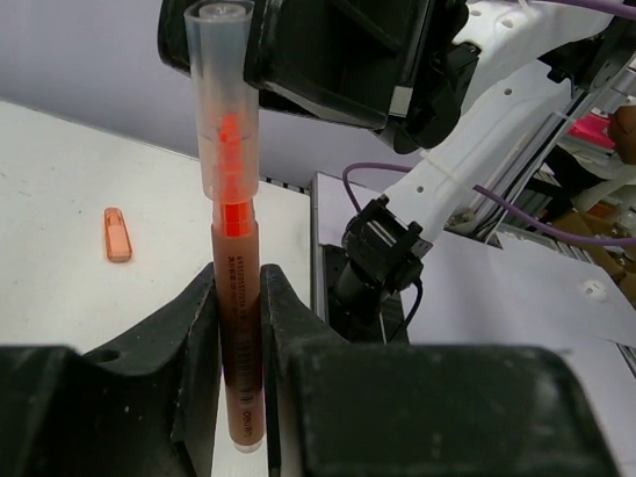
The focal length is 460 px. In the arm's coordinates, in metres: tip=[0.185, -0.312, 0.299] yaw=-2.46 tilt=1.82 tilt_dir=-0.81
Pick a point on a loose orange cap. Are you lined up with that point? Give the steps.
Loose orange cap: pixel (116, 235)
Where the gripper would land if lowered vertically: (243, 273)
Offset right in the picture: about -0.094 m
Offset up in the picture: about 0.306 m
Picture right, in the arm's axes = (cos(yaw), sin(yaw)) = (cos(-2.46), sin(-2.46)) = (-0.777, -0.630)
Picture up, in the arm's axes = (-sin(yaw), cos(yaw)) = (0.630, -0.777)
Move = offset right * picture right + offset up * picture up = -0.094 * (-0.777, -0.630) + 0.306 * (0.630, -0.777) = (0.266, -0.179) m
Target = tip + move = (0.185, -0.312) + (0.266, -0.179) = (0.451, -0.491) m
Length of the move = sqrt(0.266^2 + (-0.179)^2) = 0.321 m
Lined up (within 0.02 m)? 0.321 >= 0.02, so no
